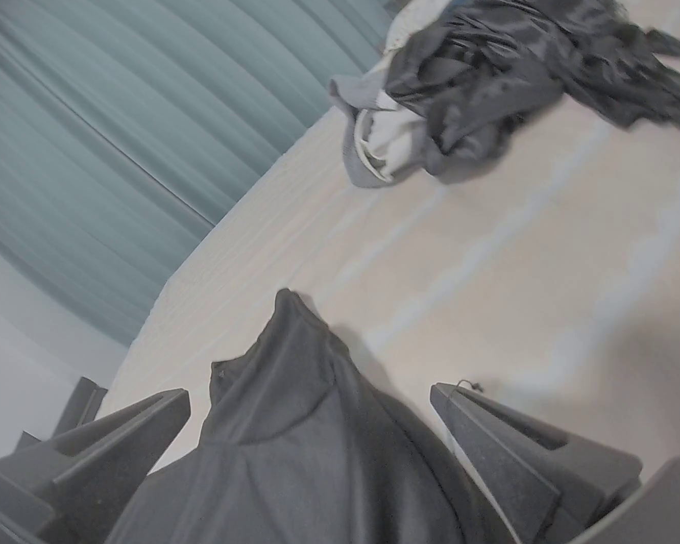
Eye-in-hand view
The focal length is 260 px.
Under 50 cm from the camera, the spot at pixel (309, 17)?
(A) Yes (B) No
(B) No
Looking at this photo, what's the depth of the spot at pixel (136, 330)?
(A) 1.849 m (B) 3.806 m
(A) 1.849 m
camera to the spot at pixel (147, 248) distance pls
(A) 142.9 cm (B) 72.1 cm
(A) 142.9 cm
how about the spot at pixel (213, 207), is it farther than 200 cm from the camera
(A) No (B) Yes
(A) No
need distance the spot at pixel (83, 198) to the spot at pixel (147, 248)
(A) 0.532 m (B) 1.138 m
(A) 0.532 m
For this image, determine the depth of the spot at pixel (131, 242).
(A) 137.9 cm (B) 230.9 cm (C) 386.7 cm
(A) 137.9 cm
